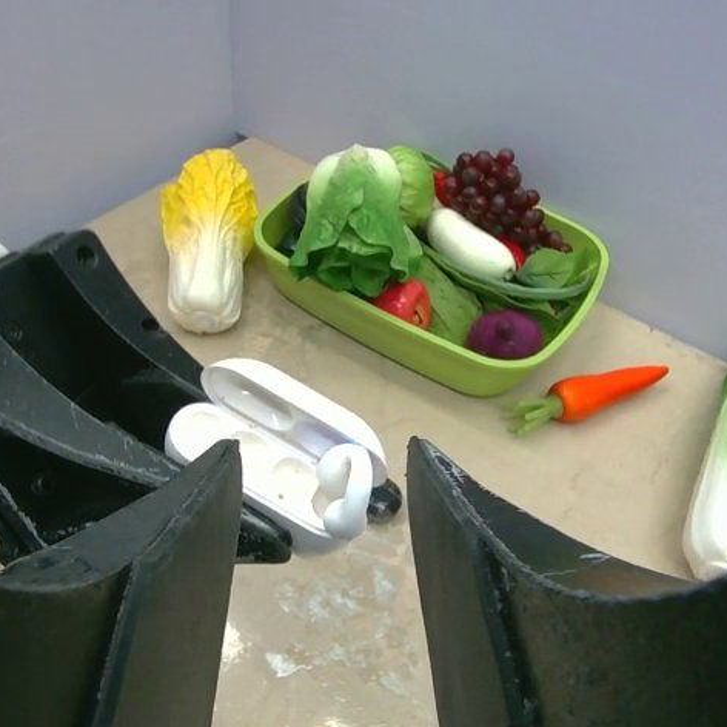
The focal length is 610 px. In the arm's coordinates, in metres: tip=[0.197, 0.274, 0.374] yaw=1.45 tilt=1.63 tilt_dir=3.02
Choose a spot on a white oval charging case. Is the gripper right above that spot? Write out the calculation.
White oval charging case: pixel (287, 424)
Where the gripper would land: (319, 527)
Offset right in the picture: about -0.011 m
Offset up in the picture: about 0.031 m
Picture right, in the arm's axes = (cos(yaw), sin(yaw)) = (cos(1.45), sin(1.45)) = (0.121, 0.993)
Picture up, in the arm's axes = (-sin(yaw), cos(yaw)) = (-0.993, 0.121)
Move = offset right * picture right + offset up * picture up = -0.011 * (0.121, 0.993) + 0.031 * (-0.993, 0.121) = (-0.032, -0.007) m
New position = tip + move = (0.197, 0.274) + (-0.032, -0.007) = (0.165, 0.267) m
Distance to move = sqrt((-0.032)^2 + (-0.007)^2) = 0.033 m
Lined up (within 0.02 m)? 0.033 >= 0.02, so no
